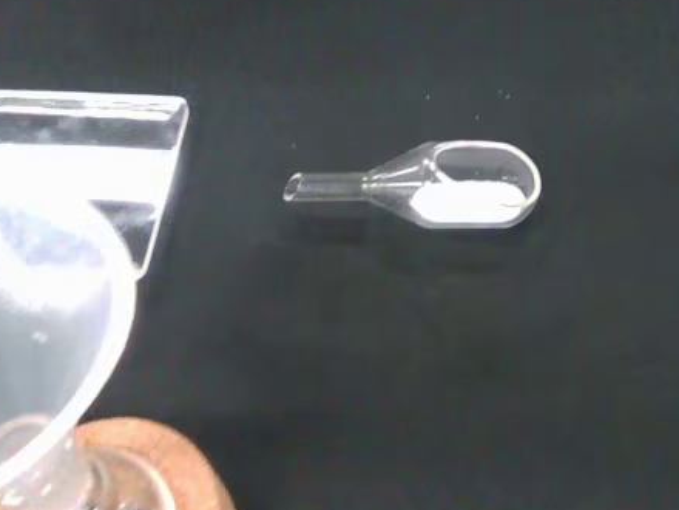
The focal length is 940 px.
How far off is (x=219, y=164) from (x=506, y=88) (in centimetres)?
13.5

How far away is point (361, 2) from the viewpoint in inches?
18.53

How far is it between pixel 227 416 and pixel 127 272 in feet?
0.491

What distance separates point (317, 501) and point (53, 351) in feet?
0.422

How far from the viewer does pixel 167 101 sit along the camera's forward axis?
44.9cm

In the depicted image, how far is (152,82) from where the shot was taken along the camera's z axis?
0.457m

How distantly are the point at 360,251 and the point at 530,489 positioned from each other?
0.121 meters

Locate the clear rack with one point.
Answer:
[73, 150]

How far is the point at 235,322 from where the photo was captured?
0.382 metres

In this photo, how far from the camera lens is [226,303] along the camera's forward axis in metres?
0.387

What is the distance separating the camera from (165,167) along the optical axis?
0.427 metres

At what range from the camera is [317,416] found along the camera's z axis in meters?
0.356

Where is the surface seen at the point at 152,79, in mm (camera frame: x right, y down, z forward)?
(-89, -83, 458)

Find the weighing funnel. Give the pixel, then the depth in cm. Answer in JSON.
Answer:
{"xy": [466, 189], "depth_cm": 39.0}

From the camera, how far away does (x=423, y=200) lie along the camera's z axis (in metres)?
0.390

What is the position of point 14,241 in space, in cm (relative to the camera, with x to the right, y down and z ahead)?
(-8.1, -0.3, 24.4)

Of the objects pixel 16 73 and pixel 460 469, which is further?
pixel 16 73

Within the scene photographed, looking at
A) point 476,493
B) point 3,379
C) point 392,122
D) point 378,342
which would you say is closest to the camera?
point 3,379

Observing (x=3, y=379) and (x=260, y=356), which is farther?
(x=260, y=356)
